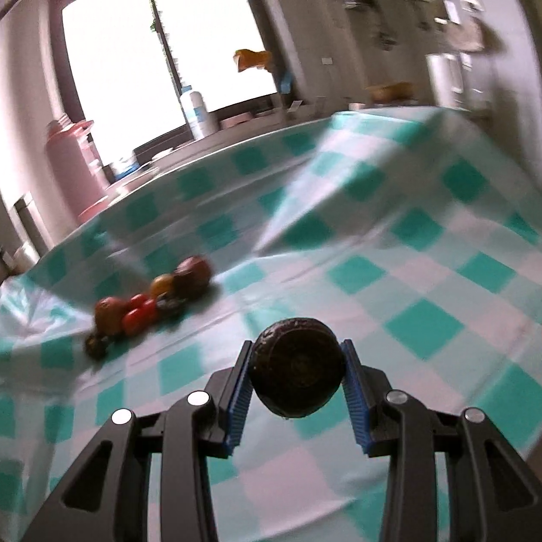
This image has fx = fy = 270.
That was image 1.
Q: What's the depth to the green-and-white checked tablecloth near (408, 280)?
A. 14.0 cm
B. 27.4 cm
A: B
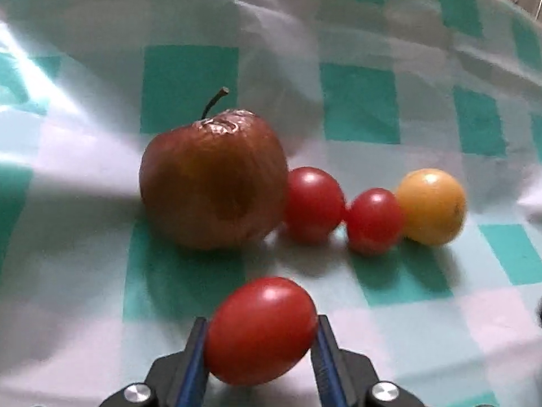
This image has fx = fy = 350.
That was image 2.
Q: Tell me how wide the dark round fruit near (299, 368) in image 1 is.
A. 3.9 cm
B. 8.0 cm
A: A
